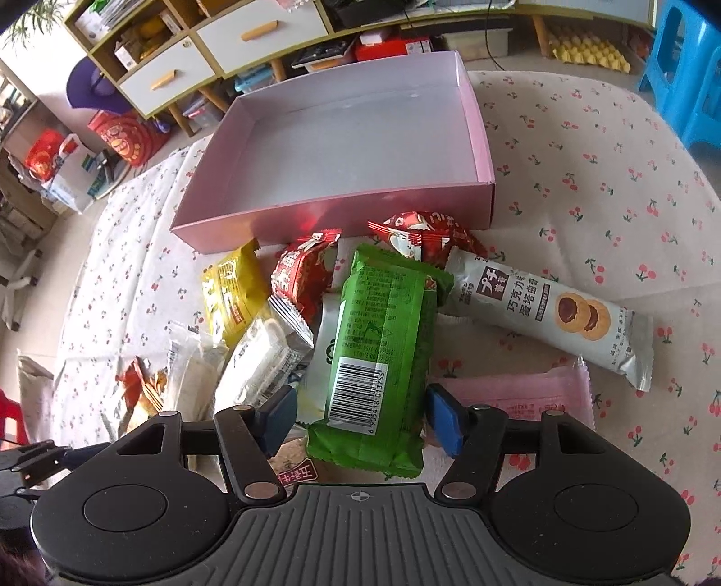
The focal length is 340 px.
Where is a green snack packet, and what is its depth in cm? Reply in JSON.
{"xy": [391, 298], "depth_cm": 13.1}
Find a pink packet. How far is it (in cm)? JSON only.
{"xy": [564, 387], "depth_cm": 15.0}
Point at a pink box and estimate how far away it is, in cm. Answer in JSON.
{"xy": [344, 147], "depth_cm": 28.6}
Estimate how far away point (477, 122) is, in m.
0.209
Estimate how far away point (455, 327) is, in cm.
19.6
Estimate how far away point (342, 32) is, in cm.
71.4
